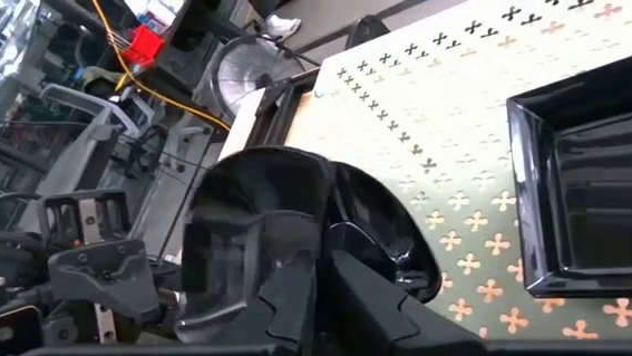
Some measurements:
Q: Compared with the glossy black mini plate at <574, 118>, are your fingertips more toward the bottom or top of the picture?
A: Bottom.
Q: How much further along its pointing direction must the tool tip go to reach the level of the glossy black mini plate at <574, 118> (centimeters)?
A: Approximately 1.3 centimeters.
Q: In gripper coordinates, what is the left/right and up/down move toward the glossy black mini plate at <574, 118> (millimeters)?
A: Right by 74 millimeters, up by 41 millimeters.
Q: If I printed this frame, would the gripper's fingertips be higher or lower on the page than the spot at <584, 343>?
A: Higher.
